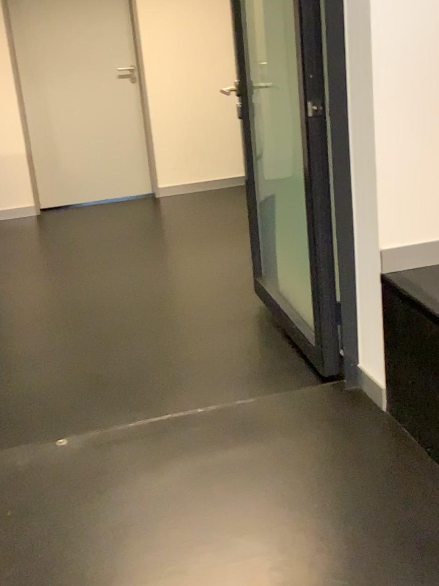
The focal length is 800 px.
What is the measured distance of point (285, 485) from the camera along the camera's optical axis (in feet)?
7.84

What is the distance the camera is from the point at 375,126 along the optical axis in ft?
7.87

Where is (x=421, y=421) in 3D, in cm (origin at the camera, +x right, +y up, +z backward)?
(61, -38, -246)

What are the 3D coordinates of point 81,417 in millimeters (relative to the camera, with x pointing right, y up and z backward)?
(-496, -442, -2933)

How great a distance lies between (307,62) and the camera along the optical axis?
264 cm

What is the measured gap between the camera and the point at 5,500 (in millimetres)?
2450

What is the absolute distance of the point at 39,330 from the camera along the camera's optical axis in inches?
151

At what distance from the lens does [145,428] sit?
9.13 feet

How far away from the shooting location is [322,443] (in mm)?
2581

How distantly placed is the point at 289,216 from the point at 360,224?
83cm

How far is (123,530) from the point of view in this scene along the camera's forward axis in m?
2.26

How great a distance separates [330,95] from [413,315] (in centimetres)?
77

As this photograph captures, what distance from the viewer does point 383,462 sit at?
2442mm

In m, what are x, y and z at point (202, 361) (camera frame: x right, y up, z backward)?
(-0.07, -0.27, -3.32)
